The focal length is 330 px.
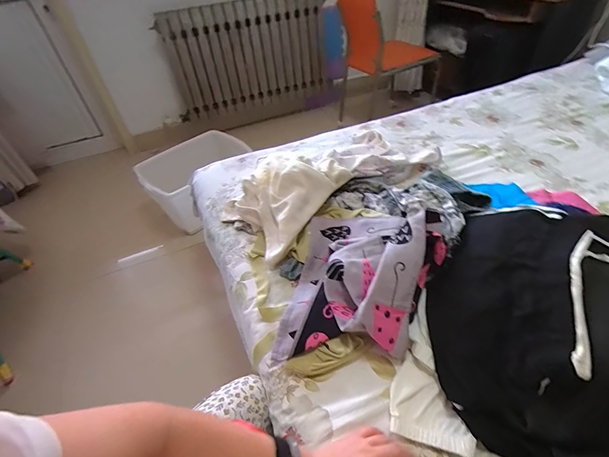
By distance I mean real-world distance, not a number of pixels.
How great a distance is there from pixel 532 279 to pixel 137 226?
1.747m

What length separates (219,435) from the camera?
344 millimetres

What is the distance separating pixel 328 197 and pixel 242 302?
0.315 meters

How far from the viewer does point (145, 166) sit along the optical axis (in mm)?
1446

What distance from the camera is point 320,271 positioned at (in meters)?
0.700

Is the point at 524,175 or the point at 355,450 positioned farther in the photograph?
the point at 524,175

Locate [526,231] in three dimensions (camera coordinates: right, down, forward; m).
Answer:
(0.387, 0.006, 0.568)

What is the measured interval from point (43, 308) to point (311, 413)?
158.8 centimetres

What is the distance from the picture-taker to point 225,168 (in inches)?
39.93

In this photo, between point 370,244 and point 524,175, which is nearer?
point 370,244

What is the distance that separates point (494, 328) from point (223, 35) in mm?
2024

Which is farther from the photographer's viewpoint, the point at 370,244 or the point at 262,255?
the point at 262,255

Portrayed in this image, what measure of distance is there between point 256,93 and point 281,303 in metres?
1.738

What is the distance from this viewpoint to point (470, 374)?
0.484 m

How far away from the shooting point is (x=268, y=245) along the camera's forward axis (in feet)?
2.423

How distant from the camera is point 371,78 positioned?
80.24 inches

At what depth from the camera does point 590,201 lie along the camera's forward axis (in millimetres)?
808

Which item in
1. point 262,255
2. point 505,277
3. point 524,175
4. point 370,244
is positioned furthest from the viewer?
point 524,175

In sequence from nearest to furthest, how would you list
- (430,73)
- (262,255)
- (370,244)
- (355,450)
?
(355,450) → (370,244) → (262,255) → (430,73)

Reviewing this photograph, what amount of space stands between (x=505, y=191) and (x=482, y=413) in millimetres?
584

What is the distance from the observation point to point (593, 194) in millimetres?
828

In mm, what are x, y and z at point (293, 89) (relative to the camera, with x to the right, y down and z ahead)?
(-69, -908, 2122)

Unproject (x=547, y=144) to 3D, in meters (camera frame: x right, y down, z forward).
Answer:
(0.767, -0.264, 1.029)
